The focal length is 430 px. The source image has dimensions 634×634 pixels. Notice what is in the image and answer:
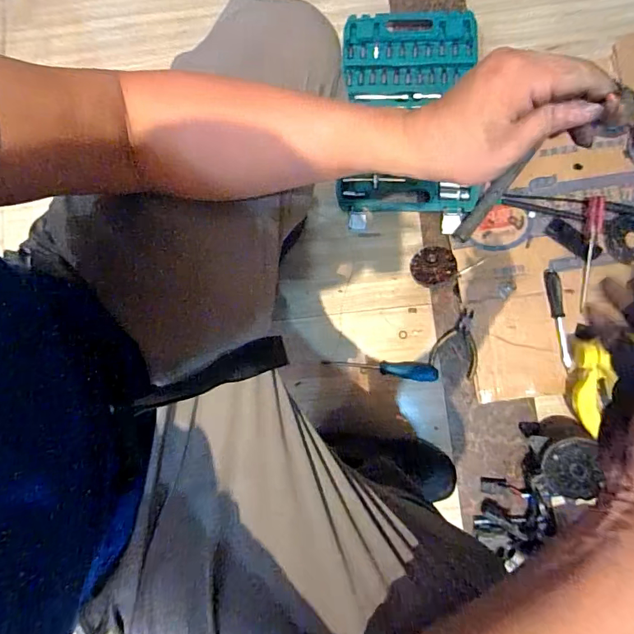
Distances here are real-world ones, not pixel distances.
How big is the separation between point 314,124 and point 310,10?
17.4cm

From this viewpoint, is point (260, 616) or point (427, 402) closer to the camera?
point (260, 616)

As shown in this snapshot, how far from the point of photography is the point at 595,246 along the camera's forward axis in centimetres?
72.8

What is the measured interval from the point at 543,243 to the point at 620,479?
0.597 metres

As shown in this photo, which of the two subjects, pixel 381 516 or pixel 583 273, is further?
pixel 583 273

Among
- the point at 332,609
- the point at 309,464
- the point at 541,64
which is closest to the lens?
the point at 541,64

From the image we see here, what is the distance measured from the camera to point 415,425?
0.754 metres

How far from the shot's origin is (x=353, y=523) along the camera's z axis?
0.355 m

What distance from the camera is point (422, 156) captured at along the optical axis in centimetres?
27.3

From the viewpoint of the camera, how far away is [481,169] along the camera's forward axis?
268 millimetres

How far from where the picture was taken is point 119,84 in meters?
0.295

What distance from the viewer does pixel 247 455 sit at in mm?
385

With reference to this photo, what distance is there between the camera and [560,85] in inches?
9.13

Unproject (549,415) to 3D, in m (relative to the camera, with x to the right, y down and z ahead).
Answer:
(0.400, 0.166, 0.750)

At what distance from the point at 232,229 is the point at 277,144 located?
0.111 meters

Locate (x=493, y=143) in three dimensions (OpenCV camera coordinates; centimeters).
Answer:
(10.9, -10.8, 25.3)

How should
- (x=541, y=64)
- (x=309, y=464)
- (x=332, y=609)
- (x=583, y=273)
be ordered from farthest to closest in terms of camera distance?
(x=583, y=273), (x=309, y=464), (x=332, y=609), (x=541, y=64)

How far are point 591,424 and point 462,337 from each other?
0.740 ft

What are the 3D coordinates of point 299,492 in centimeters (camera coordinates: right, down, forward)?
(-1.4, 14.3, 37.2)

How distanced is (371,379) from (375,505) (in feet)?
1.350

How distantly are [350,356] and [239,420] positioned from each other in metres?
0.405

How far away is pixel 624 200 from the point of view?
74.7 centimetres

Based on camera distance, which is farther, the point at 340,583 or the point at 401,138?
the point at 340,583
